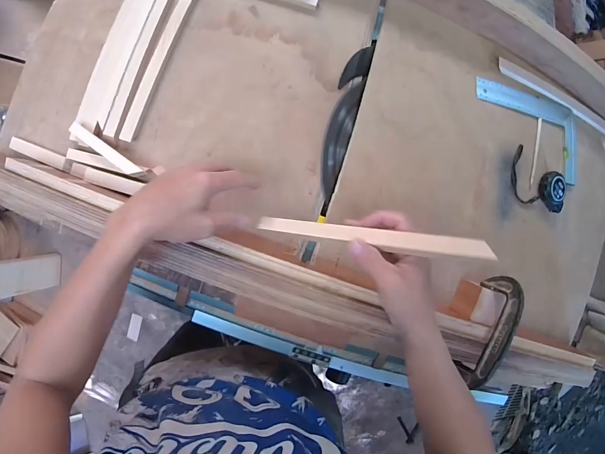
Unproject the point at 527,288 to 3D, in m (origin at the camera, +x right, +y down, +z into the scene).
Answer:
(0.427, 0.116, 0.580)

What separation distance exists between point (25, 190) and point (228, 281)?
0.311 metres

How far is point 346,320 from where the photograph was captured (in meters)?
0.439

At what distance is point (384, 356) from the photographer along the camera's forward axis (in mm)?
576

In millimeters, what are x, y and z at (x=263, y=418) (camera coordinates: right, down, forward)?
(-36, 223, 381)

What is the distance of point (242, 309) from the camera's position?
0.463m

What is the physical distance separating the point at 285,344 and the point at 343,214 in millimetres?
231

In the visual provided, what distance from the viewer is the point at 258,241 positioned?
0.508 metres

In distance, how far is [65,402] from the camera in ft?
0.967

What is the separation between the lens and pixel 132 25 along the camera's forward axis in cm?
47.0

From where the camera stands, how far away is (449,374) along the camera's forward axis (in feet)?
1.161

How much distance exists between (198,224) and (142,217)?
0.183ft

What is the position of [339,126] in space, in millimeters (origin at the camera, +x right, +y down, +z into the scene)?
(59, -150, 535)

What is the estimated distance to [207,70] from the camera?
0.502m

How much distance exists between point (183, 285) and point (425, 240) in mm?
358

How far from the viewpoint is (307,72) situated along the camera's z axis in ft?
1.709
